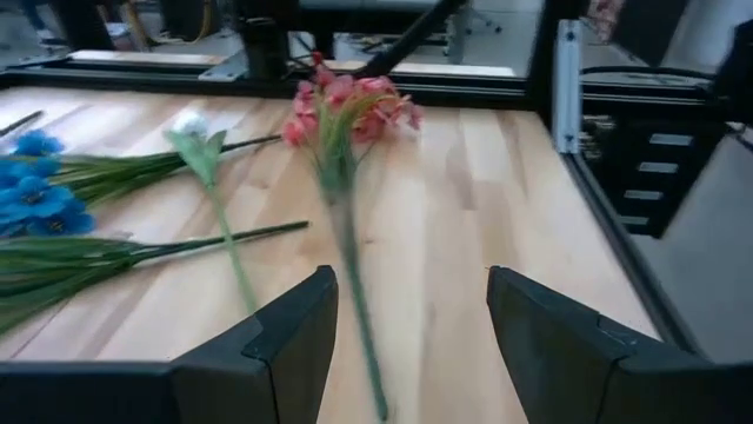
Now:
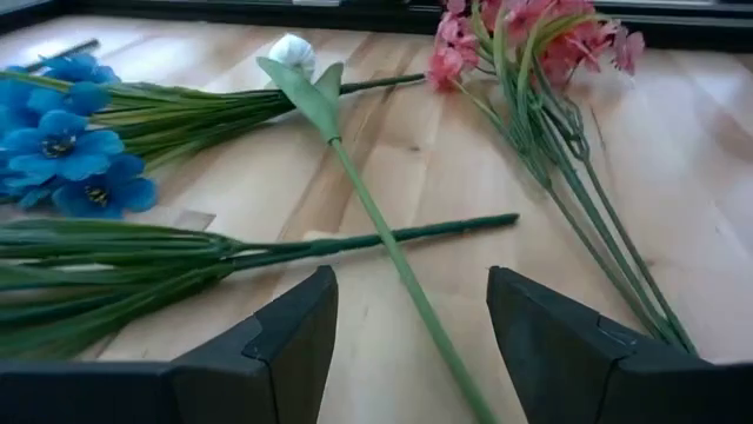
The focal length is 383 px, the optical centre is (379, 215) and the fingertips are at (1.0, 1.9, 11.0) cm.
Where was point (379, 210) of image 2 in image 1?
[232, 223]
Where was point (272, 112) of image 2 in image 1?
[174, 167]
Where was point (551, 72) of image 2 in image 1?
[367, 130]
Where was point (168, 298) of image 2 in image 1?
[96, 278]
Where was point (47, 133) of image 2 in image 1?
[24, 191]
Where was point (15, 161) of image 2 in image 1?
[3, 208]
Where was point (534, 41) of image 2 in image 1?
[342, 117]
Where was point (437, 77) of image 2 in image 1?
[289, 137]
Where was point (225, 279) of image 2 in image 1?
[135, 265]
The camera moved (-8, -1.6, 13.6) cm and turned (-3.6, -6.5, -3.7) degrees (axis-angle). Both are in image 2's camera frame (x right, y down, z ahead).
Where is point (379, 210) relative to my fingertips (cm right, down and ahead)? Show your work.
In image 1: (232, 223)
Lens distortion: small
With the camera's turn undone = (232, 223) rotated by (3.6, 6.5, 3.7) degrees = (280, 191)
Shift in x = 280 - 379 = -99 px
Pixels from centre = 280 - 379 = -99 px
Depth = (focal length * move right - pixels from centre * move ahead) / shift = (383 * (-8) - (-99) * 13.6) / (-99) = (-3064 - (-1346.4)) / (-99) = -1717.6 / (-99) = 17.3 cm
Right of the camera = (x - centre x) * depth / focal length = (379 - 379) * 17.3 / 383 = 0.0 cm
Down from the camera = (y - centre y) * depth / focal length = (210 - 215) * 17.3 / 383 = -0.2 cm
Offset = (right, down, depth) - fingertips = (0.0, -0.2, 17.3) - (1.0, 1.9, 11.0) = (-1.0, -2.1, 6.3) cm
Would closing now pinch that exact spot? no
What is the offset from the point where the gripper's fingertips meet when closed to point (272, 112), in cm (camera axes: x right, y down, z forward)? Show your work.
In image 1: (174, 167)
Lens distortion: small
With the camera's turn undone = (174, 167) rotated by (3.6, 6.5, 3.7) degrees = (229, 134)
Shift in x = 229 - 272 = -43 px
Pixels from centre = 229 - 379 = -150 px
Depth = (focal length * move right - pixels from centre * move ahead) / shift = (383 * (-8) - (-150) * 13.6) / (-43) = (-3064 - (-2040)) / (-43) = -1024 / (-43) = 23.8 cm
Right of the camera = (x - centre x) * depth / focal length = (272 - 379) * 23.8 / 383 = -6.6 cm
Down from the camera = (y - centre y) * depth / focal length = (112 - 215) * 23.8 / 383 = -6.4 cm
Offset = (right, down, depth) - fingertips = (-6.6, -6.4, 23.8) - (1.0, 1.9, 11.0) = (-7.6, -8.3, 12.8) cm
Would closing now pinch that exact spot? no
